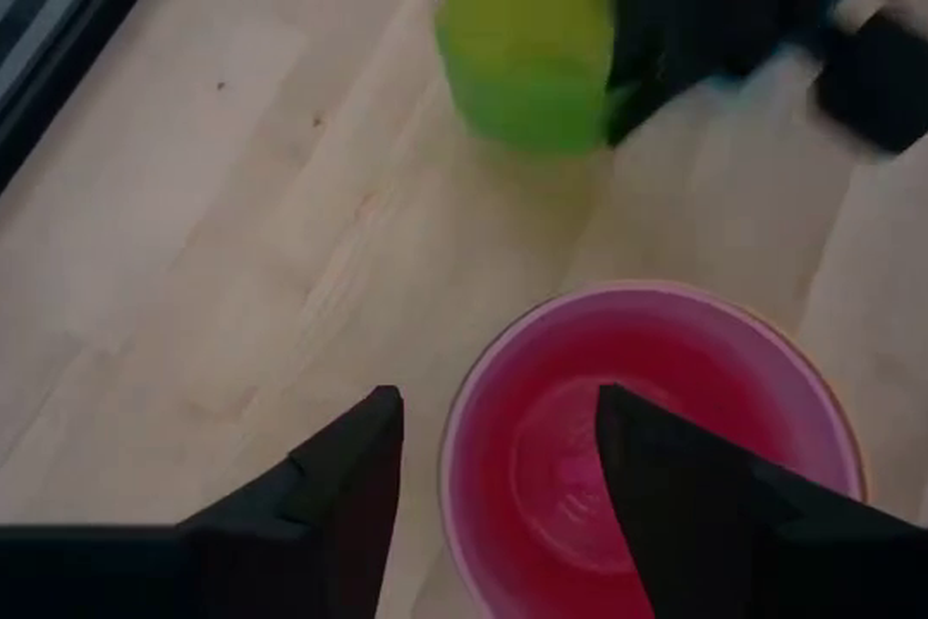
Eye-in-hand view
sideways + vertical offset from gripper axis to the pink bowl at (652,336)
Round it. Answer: Right: 8 centimeters, down: 4 centimeters.
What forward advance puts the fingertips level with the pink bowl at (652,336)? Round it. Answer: 13 centimeters.
